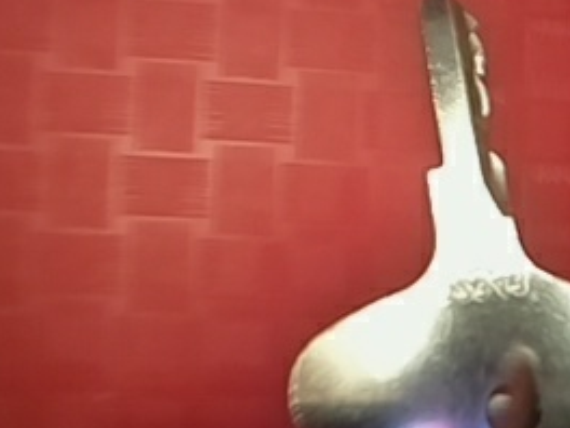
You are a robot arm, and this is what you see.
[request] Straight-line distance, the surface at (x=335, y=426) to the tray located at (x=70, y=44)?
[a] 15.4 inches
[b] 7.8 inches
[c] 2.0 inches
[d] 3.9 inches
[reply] [c] 2.0 inches
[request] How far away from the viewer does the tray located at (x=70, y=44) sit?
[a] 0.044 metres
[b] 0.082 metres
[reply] [b] 0.082 metres
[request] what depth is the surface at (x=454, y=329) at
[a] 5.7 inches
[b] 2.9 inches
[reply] [b] 2.9 inches
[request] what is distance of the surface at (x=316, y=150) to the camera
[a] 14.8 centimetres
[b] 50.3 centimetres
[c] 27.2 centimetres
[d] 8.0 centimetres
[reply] [d] 8.0 centimetres
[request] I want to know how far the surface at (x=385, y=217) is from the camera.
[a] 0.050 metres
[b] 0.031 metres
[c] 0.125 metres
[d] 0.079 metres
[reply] [d] 0.079 metres
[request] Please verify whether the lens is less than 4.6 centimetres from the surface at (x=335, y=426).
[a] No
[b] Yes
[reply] [a] No
